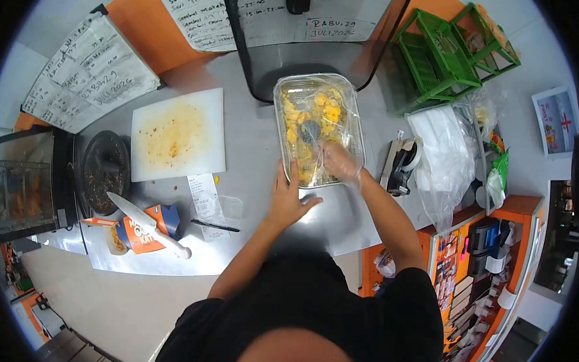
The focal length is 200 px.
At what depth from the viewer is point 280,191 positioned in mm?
474

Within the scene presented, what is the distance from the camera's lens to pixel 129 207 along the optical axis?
438mm

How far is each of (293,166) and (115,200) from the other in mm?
555

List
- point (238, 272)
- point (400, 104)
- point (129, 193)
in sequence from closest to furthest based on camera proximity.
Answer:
point (238, 272)
point (129, 193)
point (400, 104)

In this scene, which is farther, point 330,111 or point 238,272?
point 330,111

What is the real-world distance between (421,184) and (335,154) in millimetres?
339

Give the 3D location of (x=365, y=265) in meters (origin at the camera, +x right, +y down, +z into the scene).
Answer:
(0.568, 0.633, 1.304)

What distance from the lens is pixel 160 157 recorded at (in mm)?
499

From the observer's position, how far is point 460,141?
506mm

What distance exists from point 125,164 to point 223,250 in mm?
409

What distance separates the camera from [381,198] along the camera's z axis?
0.39m

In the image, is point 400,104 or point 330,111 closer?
point 330,111

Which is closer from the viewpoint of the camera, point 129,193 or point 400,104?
point 129,193

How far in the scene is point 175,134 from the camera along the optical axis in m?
0.50

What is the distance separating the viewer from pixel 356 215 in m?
0.57

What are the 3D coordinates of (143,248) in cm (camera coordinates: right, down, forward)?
(-43.8, 20.6, 45.3)

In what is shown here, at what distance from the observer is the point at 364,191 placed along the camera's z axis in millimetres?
412

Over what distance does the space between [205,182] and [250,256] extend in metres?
0.26

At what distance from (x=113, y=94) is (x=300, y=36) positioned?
0.65m

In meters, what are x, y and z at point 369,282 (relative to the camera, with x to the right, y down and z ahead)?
(0.627, 0.788, 1.302)

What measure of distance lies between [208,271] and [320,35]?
825 mm

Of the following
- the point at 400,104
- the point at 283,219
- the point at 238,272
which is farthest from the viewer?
the point at 400,104

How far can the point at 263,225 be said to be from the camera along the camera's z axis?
44.8 centimetres
